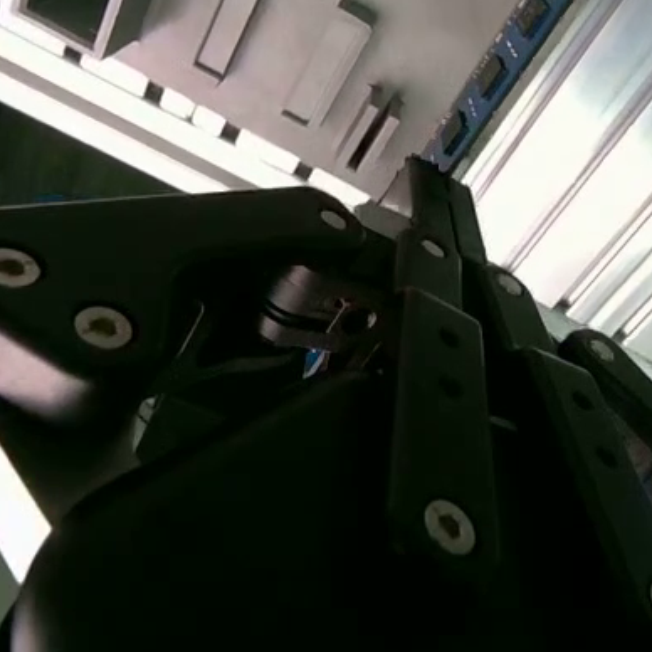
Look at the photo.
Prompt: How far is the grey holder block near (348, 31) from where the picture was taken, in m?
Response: Maybe 0.280m.

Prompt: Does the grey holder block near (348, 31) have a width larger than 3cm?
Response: no

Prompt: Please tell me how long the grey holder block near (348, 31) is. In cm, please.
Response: It comes to about 5.7cm.

